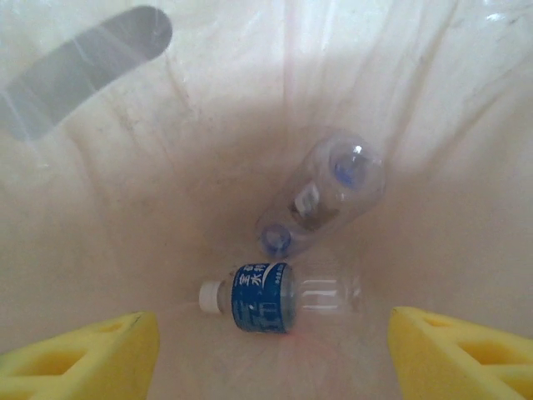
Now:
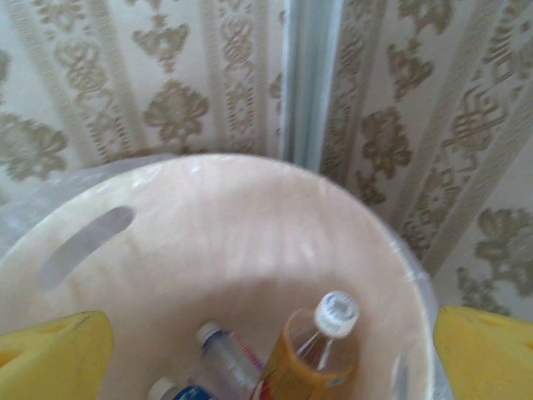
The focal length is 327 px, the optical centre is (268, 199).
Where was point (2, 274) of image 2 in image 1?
out of view
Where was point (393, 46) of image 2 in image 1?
out of view
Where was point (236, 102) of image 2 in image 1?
out of view
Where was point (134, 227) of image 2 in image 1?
[157, 63]
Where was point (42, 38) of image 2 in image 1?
out of view
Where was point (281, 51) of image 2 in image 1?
out of view
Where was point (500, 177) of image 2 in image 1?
out of view
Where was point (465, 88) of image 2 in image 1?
out of view
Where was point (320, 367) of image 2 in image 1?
hidden
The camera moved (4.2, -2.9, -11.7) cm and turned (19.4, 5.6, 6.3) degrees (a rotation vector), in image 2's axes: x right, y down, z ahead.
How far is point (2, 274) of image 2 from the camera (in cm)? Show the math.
Match in image 1: out of view, so can't triangulate
Depth ~ 19.8 cm
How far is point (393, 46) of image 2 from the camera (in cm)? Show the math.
Match in image 1: out of view, so can't triangulate
Depth ~ 25.8 cm
